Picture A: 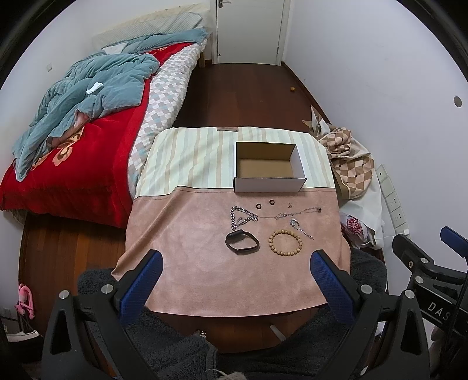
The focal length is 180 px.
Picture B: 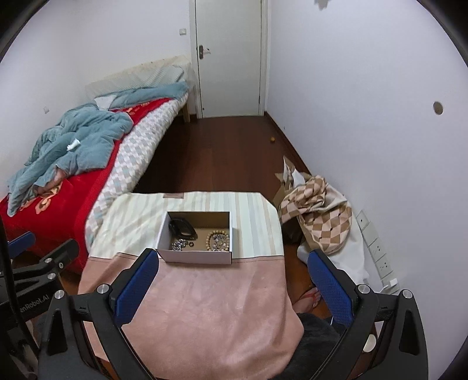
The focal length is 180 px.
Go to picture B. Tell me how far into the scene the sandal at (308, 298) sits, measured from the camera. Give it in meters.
~0.678 meters
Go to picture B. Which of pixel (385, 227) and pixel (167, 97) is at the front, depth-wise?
Pixel (385, 227)
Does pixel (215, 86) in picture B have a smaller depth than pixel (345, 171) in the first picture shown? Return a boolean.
False
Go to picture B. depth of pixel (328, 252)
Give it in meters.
~0.705 meters
